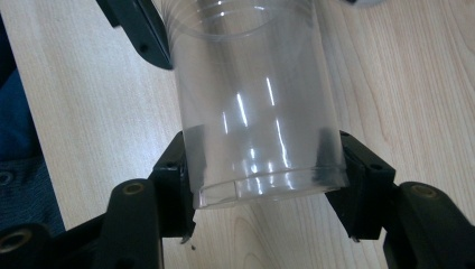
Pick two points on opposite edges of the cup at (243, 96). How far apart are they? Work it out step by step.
Actual size ≈ 4.9 cm
Opposite edges: (179, 107), (327, 82)
Apparent size = √((327 - 179)² + (107 - 82)²) = 150 px
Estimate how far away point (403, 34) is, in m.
0.193
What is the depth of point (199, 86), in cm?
7.5
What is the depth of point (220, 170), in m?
0.068
